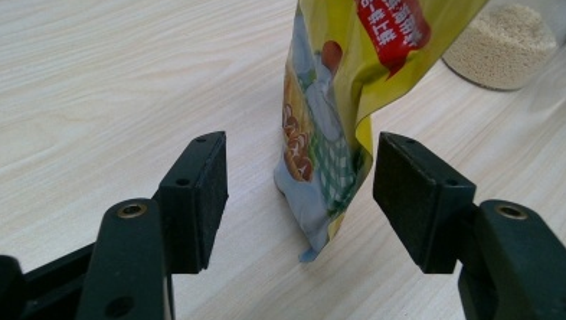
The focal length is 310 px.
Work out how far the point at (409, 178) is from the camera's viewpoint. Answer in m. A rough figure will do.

Estimated at 0.09 m.

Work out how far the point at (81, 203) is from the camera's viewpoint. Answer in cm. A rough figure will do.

Roughly 16 cm.

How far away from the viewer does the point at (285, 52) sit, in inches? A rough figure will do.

10 in, roughly.

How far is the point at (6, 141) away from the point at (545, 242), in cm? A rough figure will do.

That's roughly 24 cm.

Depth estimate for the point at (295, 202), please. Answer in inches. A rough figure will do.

The camera is 6 in from the point at (295, 202).

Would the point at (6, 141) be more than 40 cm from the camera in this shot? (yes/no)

No

